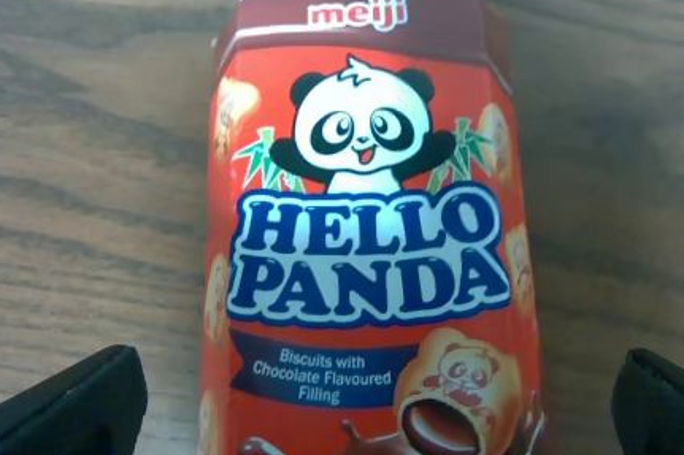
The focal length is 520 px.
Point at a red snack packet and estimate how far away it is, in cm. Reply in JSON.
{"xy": [373, 341], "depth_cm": 10.2}
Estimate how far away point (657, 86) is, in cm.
16.5
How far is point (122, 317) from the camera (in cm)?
14.5
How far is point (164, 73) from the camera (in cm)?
16.6
